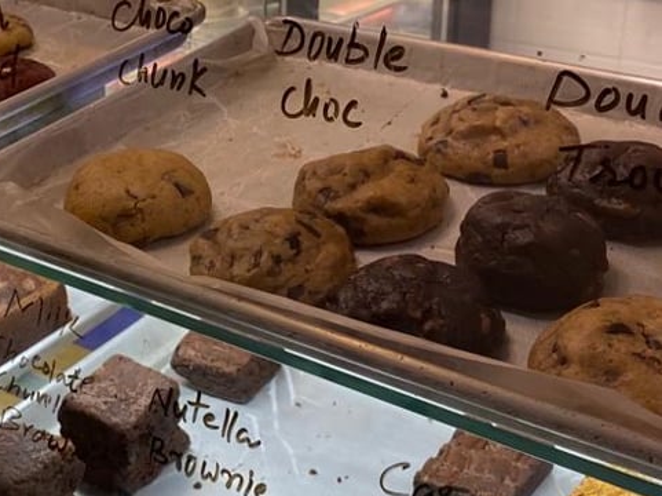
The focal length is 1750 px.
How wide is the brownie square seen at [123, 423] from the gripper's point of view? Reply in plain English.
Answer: 8.0 centimeters, roughly.
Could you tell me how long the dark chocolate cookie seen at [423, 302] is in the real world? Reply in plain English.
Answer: Estimated 7.9 centimeters.
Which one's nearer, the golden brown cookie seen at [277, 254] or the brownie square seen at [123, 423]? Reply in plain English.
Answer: The golden brown cookie sits closer.
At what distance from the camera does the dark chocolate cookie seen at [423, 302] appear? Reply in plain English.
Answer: The camera is 84.1 centimeters from the dark chocolate cookie seen at [423, 302].
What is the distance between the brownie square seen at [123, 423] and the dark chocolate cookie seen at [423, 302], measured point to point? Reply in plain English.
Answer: Around 29.5 centimeters, point to point.
